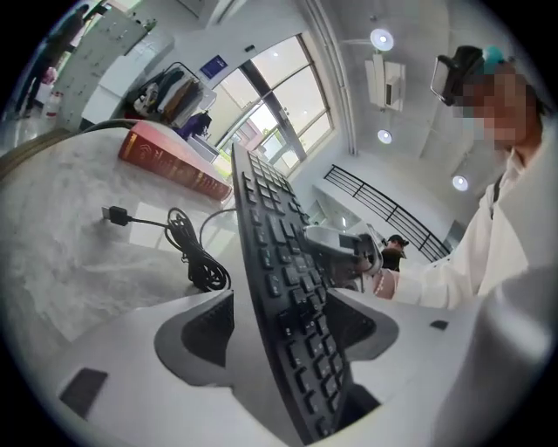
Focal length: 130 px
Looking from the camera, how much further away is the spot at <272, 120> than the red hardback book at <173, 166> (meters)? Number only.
2.82

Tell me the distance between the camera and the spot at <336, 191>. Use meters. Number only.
4.81

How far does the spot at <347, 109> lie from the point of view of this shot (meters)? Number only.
3.26

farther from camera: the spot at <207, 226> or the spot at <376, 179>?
spot at <376, 179>

